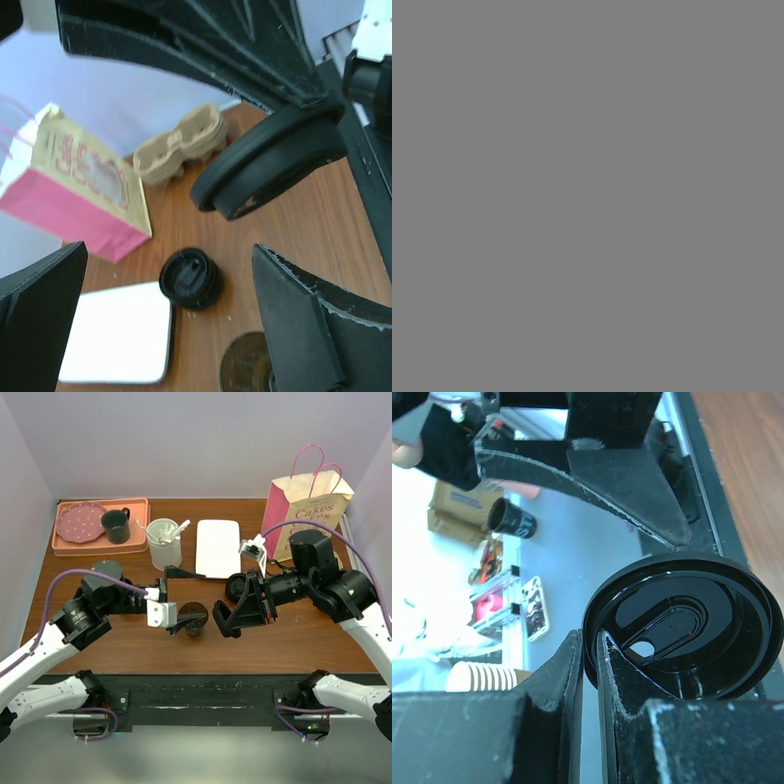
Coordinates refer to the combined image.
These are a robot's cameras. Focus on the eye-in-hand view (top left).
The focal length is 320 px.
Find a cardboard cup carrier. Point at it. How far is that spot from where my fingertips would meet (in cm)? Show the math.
Where the fingertips would meet: pixel (168, 251), depth ≈ 14.8 cm
Cardboard cup carrier: pixel (181, 151), depth ≈ 65.3 cm
Forward = object depth − fingertip depth = 65.3 − 14.8 = 50.5 cm
Right of the fingertips ≈ -0.2 cm
Down from the fingertips ≈ -12.1 cm
Distance = √(forward² + right² + down²) = √(50.5² + (-0.2)² + (-12.1)²) = 51.9 cm
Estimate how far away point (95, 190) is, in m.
0.595
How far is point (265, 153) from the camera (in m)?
0.130
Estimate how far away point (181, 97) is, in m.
0.802
